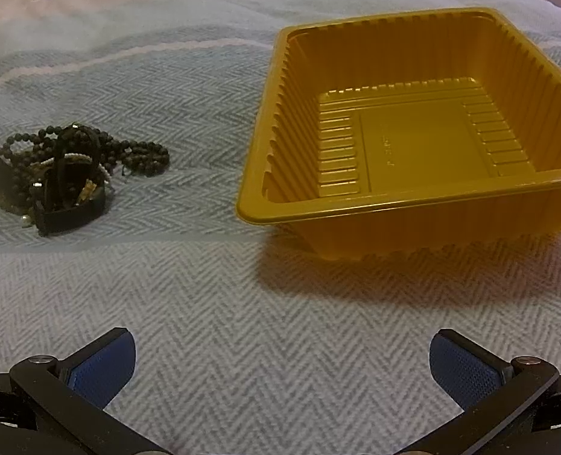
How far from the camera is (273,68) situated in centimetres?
33.5

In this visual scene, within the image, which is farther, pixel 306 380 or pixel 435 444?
pixel 306 380

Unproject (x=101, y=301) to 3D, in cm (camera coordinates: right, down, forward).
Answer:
(-9.5, 3.9, 22.5)

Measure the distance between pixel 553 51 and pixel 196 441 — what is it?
22.92 inches

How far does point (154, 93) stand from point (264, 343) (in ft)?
1.00

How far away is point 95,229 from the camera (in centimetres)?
29.2

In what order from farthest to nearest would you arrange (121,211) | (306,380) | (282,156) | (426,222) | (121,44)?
(121,44) → (121,211) → (282,156) → (426,222) → (306,380)

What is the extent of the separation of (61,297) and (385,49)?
336 mm

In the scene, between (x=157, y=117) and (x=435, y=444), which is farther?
(x=157, y=117)

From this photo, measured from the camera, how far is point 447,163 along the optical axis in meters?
0.30

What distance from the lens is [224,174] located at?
337 millimetres

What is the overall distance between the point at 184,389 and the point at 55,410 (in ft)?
0.40

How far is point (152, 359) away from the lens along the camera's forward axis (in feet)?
0.63

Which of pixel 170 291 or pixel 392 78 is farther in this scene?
pixel 392 78

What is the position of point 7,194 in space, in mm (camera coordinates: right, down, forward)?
(-228, -27, 326)

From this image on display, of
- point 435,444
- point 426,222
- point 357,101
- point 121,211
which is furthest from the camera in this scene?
point 357,101

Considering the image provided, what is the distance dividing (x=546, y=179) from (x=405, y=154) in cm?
13.7

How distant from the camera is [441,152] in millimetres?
309

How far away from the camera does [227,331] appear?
20.3cm

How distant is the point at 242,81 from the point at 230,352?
294 mm

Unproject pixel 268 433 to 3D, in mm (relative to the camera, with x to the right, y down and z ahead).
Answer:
(-5, 83, 168)

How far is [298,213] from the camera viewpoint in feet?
0.67

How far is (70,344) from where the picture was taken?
0.657 feet
